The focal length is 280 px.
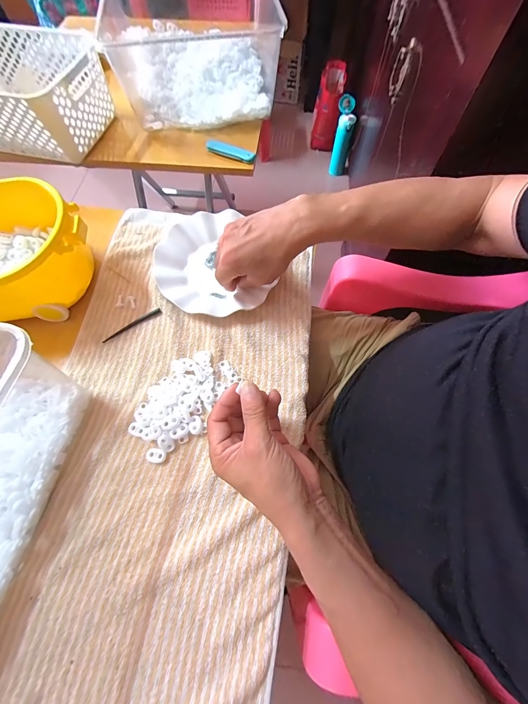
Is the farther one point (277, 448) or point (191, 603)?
point (191, 603)

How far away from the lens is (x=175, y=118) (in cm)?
56.3

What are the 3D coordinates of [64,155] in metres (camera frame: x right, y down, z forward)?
(-0.367, -0.361, 0.514)

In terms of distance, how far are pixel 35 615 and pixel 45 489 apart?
0.12 meters

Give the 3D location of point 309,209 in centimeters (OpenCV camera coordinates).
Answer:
(4.9, -15.4, 30.2)

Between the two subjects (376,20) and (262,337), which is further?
(376,20)

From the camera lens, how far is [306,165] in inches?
49.76

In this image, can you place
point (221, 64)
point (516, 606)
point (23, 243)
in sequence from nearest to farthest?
point (516, 606), point (23, 243), point (221, 64)

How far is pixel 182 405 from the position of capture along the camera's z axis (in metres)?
0.34

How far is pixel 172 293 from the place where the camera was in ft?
1.28

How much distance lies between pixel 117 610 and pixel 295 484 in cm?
22.4

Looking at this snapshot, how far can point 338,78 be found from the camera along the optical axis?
45.22 inches

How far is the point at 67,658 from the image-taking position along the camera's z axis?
259mm

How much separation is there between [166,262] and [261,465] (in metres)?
0.32

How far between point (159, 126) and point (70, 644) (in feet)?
2.54

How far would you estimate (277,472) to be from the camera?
0.22 m

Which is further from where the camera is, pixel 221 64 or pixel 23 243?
pixel 221 64

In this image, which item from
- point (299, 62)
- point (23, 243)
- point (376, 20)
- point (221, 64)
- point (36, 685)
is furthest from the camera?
point (299, 62)

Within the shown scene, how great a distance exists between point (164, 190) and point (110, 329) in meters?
0.94

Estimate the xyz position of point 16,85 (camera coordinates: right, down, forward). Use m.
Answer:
(-0.522, -0.562, 0.589)

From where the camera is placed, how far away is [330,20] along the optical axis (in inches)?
47.01

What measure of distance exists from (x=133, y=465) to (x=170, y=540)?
0.09m

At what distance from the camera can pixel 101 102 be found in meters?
0.54
